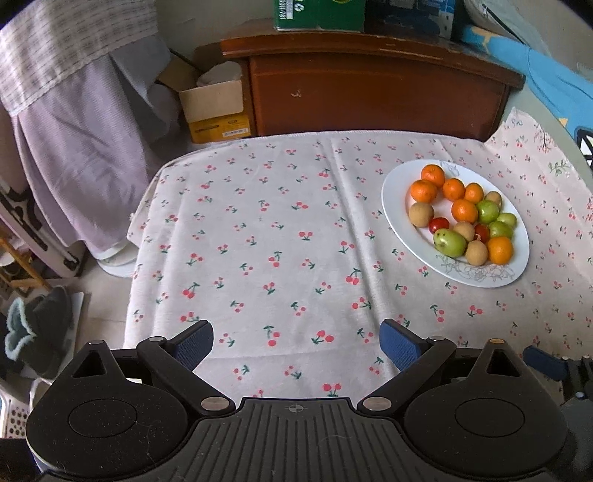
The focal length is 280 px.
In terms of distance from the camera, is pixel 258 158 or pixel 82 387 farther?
pixel 258 158

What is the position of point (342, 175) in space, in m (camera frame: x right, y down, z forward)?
(0.058, -0.102, 0.338)

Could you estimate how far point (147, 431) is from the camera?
0.045 meters

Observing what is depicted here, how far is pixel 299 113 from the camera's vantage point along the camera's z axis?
37.3 centimetres

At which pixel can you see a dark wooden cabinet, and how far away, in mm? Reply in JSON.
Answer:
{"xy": [371, 93], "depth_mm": 347}

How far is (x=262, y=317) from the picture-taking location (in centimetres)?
23.1

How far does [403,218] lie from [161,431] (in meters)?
0.286

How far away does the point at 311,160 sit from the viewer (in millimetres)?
358

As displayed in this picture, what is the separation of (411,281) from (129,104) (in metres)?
0.512

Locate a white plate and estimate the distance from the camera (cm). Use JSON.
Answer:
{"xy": [395, 200], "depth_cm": 29.5}

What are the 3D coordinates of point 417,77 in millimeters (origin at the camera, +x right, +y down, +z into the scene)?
(178, -265, 319)

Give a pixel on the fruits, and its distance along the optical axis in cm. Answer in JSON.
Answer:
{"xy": [461, 216], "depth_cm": 26.7}

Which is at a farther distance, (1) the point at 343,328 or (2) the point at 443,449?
(1) the point at 343,328

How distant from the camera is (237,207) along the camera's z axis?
0.311m

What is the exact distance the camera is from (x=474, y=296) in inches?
9.16

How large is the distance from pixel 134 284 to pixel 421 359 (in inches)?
10.57

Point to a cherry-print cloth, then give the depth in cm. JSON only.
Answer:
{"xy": [267, 237], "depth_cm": 28.3}

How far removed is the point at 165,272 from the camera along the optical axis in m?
0.257

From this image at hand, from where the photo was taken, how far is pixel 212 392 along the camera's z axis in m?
0.065

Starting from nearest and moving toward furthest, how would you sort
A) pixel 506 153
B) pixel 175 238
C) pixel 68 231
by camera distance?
pixel 175 238 → pixel 506 153 → pixel 68 231
